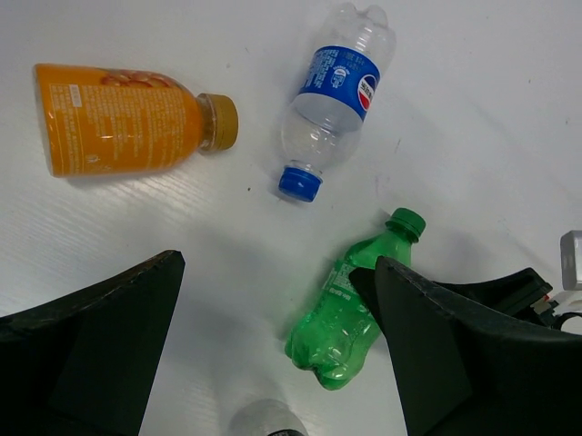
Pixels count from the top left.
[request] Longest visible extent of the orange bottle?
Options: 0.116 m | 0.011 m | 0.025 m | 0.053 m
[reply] 0.116 m
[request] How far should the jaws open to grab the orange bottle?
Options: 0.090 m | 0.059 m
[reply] 0.059 m
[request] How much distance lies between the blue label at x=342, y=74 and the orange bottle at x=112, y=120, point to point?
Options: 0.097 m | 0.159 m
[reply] 0.159 m
